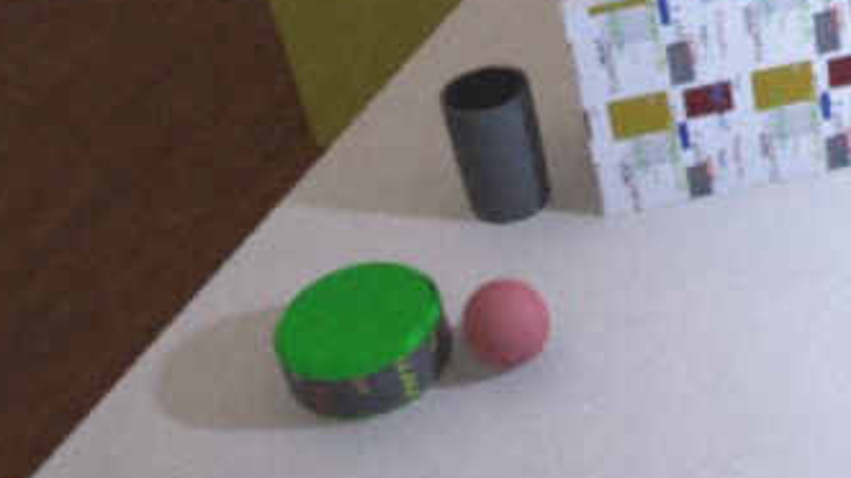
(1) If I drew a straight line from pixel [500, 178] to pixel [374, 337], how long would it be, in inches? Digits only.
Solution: 5.3
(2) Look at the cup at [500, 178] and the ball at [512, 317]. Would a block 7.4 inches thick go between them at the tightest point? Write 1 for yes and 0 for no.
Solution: 0
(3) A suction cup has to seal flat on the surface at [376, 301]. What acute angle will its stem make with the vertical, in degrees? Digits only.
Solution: 0
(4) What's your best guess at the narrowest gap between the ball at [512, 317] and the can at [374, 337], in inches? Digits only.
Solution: 0.4
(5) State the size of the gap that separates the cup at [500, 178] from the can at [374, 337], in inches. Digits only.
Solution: 3.0
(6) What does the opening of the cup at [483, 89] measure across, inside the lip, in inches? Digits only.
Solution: 1.8
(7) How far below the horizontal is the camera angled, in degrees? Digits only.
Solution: 35
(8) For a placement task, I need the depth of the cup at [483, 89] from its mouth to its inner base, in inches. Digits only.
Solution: 2.7
